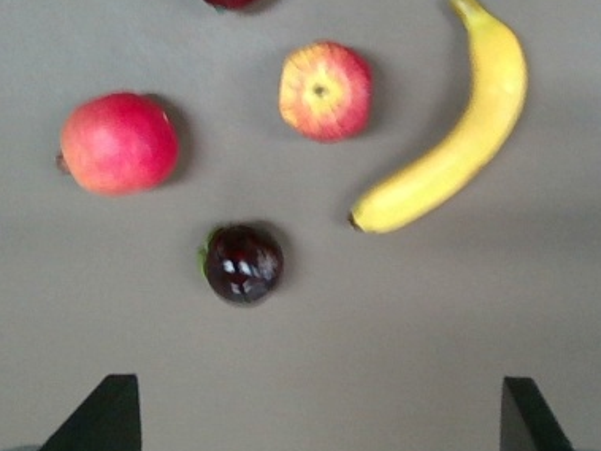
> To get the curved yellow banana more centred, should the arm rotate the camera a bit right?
Yes.
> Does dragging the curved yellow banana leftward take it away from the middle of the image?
No.
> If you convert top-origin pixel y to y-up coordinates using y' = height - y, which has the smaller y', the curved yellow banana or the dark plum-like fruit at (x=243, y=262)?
The dark plum-like fruit.
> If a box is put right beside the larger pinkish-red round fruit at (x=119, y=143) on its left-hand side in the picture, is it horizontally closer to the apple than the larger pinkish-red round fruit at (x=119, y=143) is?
No.
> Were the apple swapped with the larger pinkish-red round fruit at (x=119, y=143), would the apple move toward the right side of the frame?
No.
